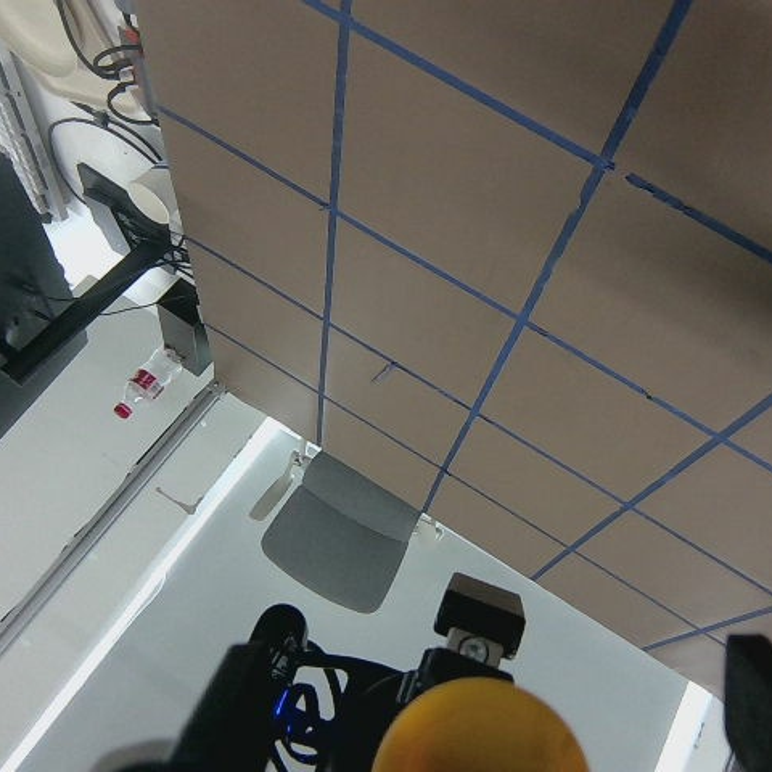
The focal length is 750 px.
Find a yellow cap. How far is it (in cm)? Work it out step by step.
Position in the image: (475, 724)
Opposite edges: (393, 725), (565, 725)
Size in pixels = 565 - 393 = 172 px
Actual size ≈ 3.8 cm
Distance from the camera = focal length × actual size / size in pixels = 750 × 3.8 / 172 = 16.6 cm
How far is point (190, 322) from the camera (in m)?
1.37
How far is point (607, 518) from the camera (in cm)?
105.7
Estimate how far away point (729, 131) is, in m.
0.51
